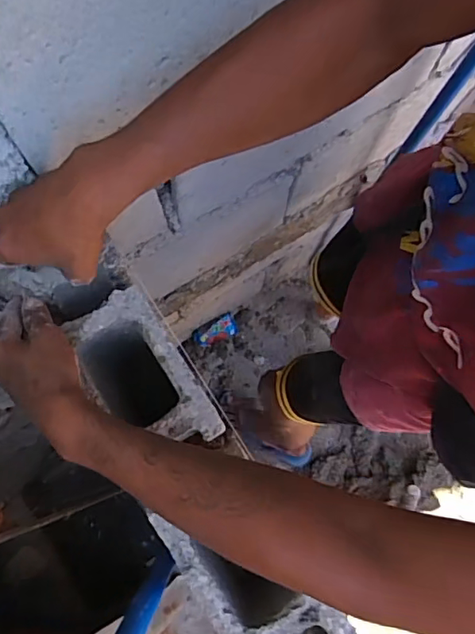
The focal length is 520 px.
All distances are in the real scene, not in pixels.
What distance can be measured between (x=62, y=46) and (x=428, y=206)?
11.86 inches

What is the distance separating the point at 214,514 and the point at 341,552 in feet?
0.251

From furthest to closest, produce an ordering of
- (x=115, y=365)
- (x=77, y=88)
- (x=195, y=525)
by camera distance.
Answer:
(x=115, y=365), (x=77, y=88), (x=195, y=525)

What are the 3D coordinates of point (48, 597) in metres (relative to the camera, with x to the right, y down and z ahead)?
(-0.432, 0.643, 1.166)

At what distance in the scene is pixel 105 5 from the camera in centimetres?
31.0

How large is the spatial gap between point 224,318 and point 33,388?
3.049ft

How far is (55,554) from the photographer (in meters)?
1.249

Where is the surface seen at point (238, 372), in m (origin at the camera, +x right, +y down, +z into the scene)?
(0.002, 0.139, 1.316)

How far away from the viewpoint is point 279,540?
0.990ft

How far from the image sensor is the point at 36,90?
0.332 meters

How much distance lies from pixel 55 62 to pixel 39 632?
118.4cm

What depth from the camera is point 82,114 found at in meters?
0.377

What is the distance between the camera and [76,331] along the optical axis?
1.441ft

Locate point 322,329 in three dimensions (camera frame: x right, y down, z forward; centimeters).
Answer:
(21.8, 3.2, 135.4)

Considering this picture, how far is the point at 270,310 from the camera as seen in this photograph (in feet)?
4.433

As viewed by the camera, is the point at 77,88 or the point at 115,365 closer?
the point at 77,88

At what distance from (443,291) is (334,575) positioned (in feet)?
0.731

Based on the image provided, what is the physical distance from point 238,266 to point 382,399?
434 mm

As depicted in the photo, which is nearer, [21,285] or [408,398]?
[21,285]

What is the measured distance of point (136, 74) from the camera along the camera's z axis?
0.376m

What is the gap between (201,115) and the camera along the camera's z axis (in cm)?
33.6

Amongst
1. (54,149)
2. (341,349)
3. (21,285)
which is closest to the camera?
(54,149)

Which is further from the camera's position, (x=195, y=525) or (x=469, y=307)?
(x=469, y=307)
